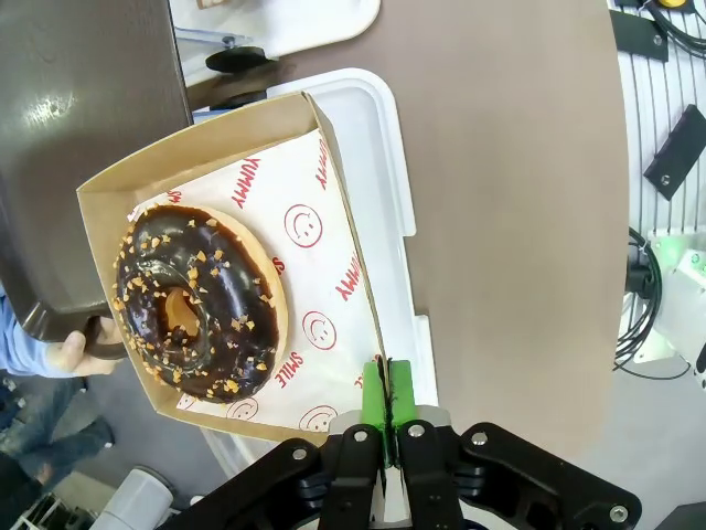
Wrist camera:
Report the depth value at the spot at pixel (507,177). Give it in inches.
~15.8 in

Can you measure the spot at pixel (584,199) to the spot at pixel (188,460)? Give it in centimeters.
~262.6 cm

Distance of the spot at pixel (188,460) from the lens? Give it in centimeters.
~227.3 cm

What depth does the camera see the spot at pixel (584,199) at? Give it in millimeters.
~398 mm

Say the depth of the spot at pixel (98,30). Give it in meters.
~0.193 m

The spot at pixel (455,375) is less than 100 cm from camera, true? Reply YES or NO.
YES

